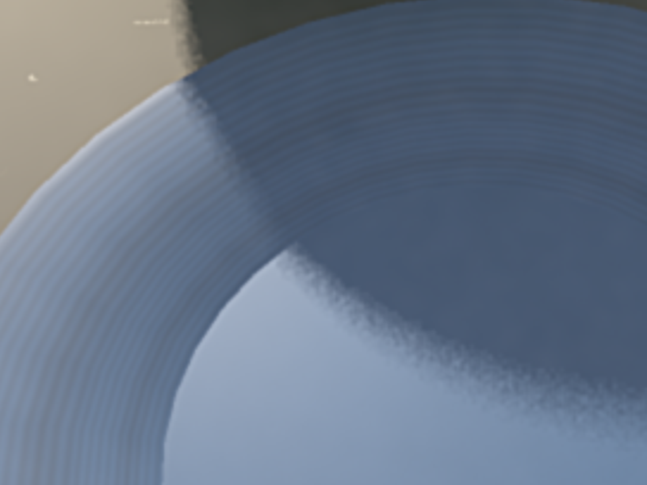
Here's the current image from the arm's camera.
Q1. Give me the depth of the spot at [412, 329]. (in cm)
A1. Depth: 19.8 cm.

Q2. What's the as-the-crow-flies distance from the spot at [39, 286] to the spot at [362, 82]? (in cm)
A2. Straight line: 7.8 cm.

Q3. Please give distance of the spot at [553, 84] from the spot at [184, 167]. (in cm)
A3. About 7.8 cm, straight-line.

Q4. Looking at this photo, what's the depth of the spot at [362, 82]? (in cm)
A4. About 22.6 cm from the camera.

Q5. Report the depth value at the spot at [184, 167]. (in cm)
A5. The spot at [184, 167] sits about 22.0 cm away.

